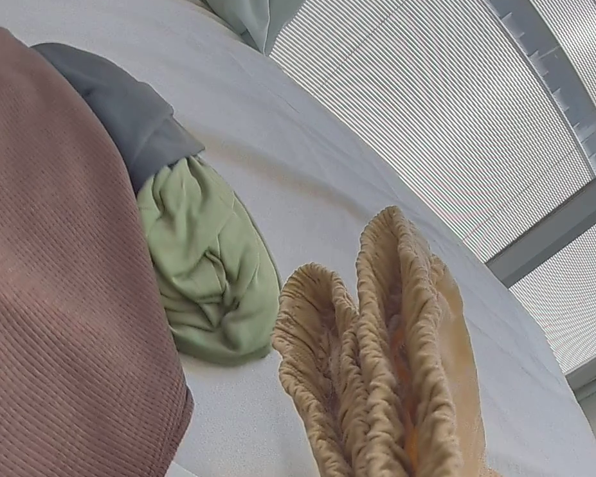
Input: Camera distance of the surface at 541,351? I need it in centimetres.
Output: 91.6
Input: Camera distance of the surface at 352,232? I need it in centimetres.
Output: 42.6
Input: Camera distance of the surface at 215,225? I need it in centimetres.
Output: 20.4
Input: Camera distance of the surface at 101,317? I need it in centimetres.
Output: 13.0
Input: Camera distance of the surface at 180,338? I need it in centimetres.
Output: 17.1
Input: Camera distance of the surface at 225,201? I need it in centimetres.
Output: 22.7
